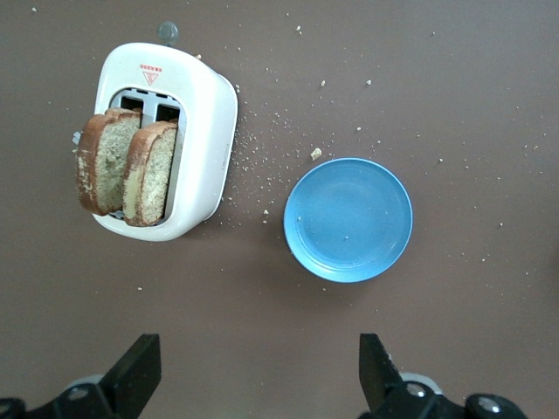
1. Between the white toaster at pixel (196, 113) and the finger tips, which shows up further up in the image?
the white toaster at pixel (196, 113)
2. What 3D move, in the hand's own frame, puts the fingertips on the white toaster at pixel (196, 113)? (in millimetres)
83 millimetres left, 152 millimetres up, 217 millimetres forward
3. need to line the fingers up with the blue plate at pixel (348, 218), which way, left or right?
right
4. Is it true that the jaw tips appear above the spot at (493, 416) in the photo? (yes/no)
yes
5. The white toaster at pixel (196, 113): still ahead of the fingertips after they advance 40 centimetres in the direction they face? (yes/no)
no
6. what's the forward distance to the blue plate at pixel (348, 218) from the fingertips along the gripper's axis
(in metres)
0.376 metres
